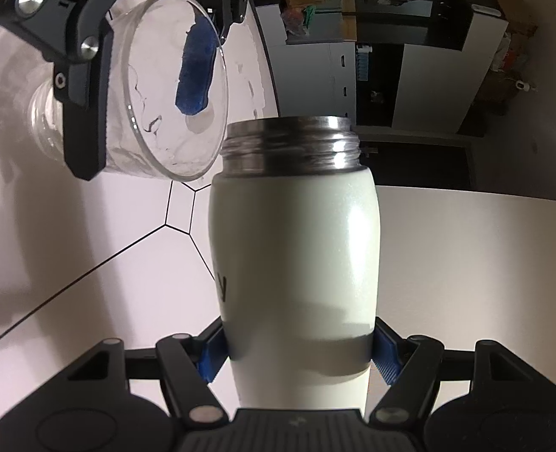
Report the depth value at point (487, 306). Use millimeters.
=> 1184 mm.
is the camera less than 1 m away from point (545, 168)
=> No.
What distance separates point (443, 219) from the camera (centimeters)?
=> 132.3 cm.
